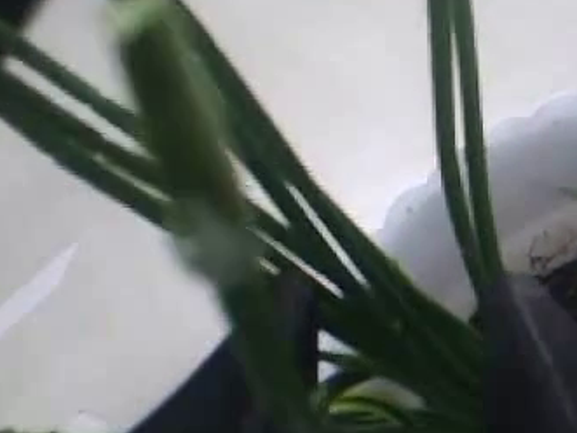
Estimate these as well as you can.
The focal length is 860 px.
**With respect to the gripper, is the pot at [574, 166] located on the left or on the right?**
right

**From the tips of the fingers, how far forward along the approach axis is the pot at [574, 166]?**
approximately 48 mm

